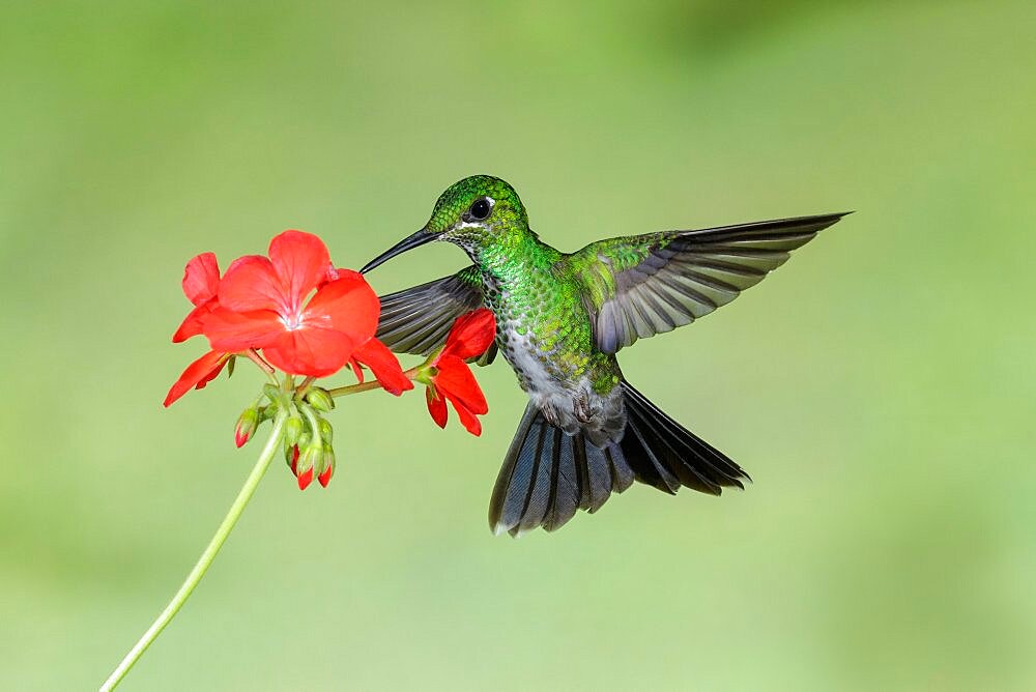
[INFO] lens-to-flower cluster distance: 35.3 centimeters.
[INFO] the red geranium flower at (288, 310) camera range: 36.6 centimeters.
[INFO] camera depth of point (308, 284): 36.9 centimeters.
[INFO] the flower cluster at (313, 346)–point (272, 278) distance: 2.3 centimeters.
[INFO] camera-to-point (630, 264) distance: 47.9 centimeters.
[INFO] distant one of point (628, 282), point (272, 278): Point (628, 282).
